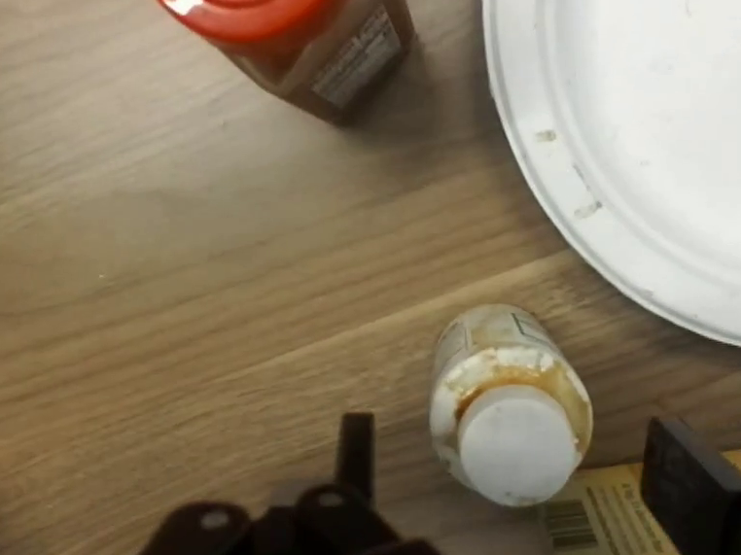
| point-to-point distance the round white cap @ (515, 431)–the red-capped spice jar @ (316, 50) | 9 centimetres |
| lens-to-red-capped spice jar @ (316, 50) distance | 16 centimetres |
